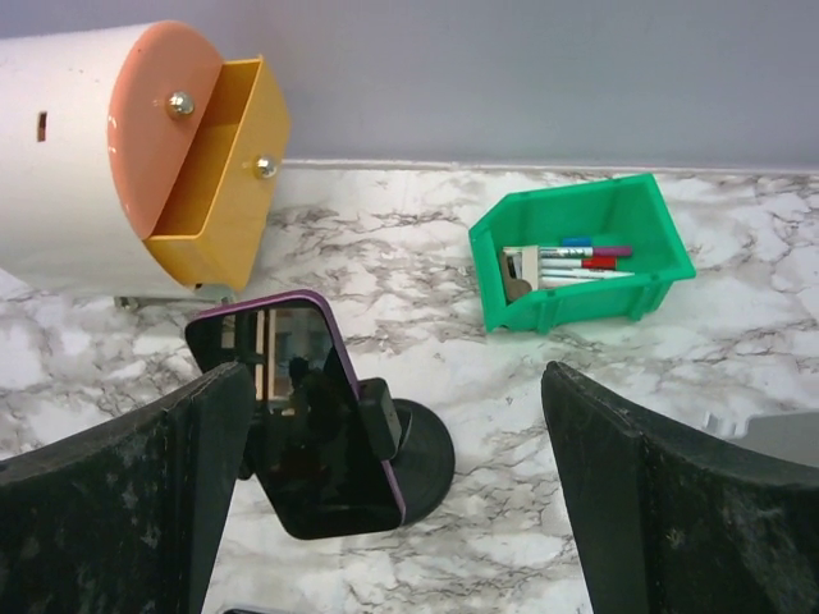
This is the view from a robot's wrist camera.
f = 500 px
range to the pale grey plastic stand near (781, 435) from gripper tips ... 13.1 inches.
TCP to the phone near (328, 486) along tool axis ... 0.7 inches.
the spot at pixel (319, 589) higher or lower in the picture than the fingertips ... Lower.
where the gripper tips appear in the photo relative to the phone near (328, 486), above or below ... Above.
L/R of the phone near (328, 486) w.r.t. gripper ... Left.
